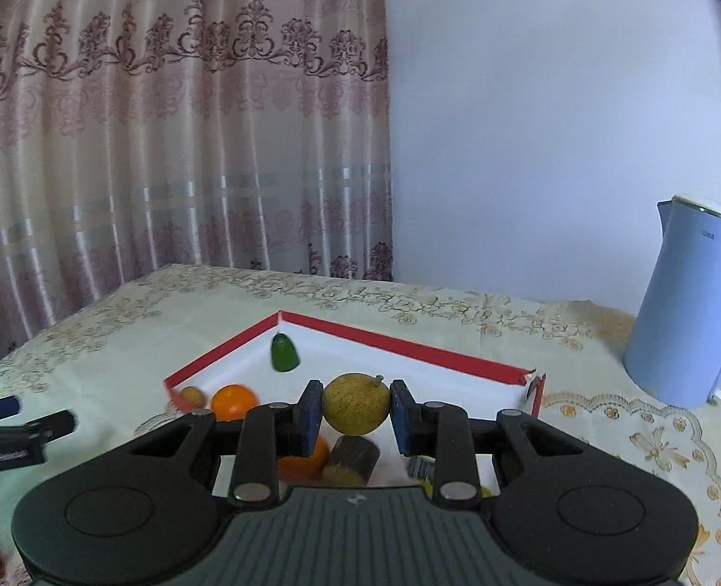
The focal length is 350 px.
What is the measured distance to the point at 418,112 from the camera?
1.090 m

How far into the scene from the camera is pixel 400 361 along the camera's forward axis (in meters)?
0.373

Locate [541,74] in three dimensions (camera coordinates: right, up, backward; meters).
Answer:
(0.510, 0.622, -0.758)

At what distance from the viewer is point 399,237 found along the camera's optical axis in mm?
1325

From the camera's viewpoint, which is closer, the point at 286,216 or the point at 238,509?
the point at 238,509

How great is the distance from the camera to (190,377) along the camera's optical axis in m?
0.331

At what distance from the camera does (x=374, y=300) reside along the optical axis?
547mm

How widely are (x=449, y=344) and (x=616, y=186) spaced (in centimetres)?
72.9

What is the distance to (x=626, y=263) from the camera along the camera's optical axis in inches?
29.91

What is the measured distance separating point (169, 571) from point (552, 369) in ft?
1.394

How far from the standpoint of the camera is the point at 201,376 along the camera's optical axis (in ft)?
1.129

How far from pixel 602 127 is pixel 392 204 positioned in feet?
2.641

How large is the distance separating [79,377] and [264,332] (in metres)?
0.270

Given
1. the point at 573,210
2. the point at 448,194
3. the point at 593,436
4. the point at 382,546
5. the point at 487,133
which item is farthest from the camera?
the point at 448,194

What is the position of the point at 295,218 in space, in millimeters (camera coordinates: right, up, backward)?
(-200, 231, -1065)

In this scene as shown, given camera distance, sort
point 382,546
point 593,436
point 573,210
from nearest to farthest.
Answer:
point 382,546, point 593,436, point 573,210

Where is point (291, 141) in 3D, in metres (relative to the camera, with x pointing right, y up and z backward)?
(-0.204, 0.452, -0.966)

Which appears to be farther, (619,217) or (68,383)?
(619,217)

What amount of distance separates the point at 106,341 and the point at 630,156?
119.1 cm

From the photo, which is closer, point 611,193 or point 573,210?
point 611,193

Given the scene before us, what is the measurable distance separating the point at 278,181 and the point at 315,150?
0.192 meters

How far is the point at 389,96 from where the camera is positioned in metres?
1.143

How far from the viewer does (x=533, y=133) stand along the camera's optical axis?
844 mm
